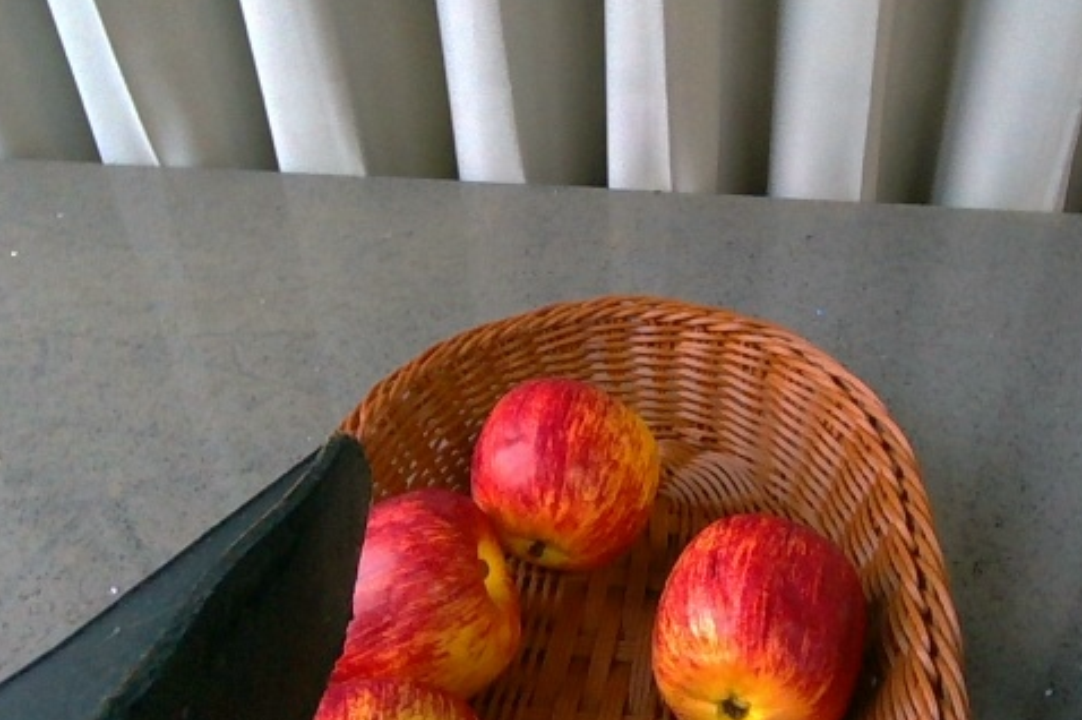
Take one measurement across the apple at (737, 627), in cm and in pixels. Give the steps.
True span ~ 6.6 cm
Endpoints: (660, 602), (858, 668)
Span in pixels = sqrt((858 - 660)**2 + (668 - 602)**2) = 209 px
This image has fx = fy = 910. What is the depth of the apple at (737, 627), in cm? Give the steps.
Distance from the camera = focal length * true span / span in pixels = 910 * 6.6 / 209 = 28.7 cm
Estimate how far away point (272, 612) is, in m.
0.077
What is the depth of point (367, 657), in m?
0.268
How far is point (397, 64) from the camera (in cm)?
71.1
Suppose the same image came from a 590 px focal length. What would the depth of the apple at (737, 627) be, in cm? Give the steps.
Distance from the camera = focal length * true span / span in pixels = 590 * 6.6 / 209 = 18.6 cm
